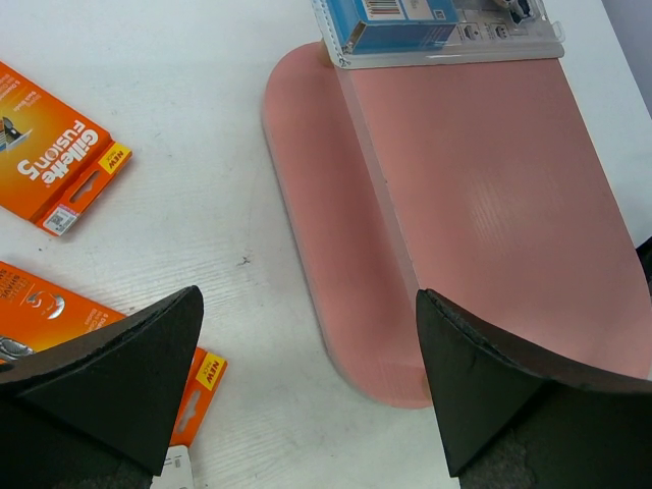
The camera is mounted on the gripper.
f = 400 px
From where this photo was taken, how far away is the pink tier @ 480,204?
a. 38.1 cm
b. 24.6 cm
Answer: b.
How far back from the lens is the point at 504,232?
a. 9.2 cm
b. 15.1 cm
c. 40.5 cm
d. 24.7 cm
Answer: d.
Looking at this photo, what's the depth of the point at 372,164?
a. 23.6 cm
b. 14.7 cm
c. 60.9 cm
d. 37.9 cm
Answer: a.
